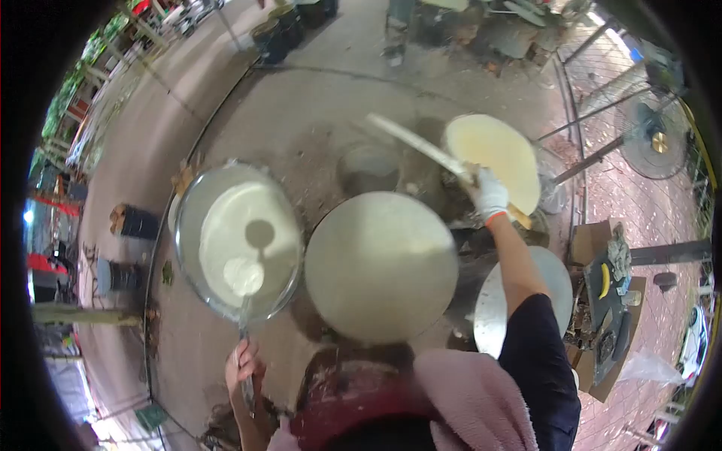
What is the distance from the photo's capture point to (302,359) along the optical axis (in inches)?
49.02

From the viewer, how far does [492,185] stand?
19.38 inches

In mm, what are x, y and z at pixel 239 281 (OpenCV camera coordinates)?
(-286, 86, 417)

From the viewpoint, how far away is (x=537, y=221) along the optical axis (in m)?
0.94

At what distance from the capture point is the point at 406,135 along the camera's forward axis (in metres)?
0.56

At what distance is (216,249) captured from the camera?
2.281 feet

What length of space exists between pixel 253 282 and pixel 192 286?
0.50 meters

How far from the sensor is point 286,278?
29.42 inches

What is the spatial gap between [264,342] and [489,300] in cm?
126.2

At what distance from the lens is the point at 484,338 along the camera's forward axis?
55.2 centimetres

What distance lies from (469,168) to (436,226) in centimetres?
18.0

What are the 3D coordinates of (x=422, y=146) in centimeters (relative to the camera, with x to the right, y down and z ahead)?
(12.0, -24.5, 56.2)

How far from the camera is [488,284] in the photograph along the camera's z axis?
57.5 centimetres

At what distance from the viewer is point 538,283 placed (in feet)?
1.09

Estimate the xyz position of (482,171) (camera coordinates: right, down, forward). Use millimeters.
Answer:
(254, -167, 501)
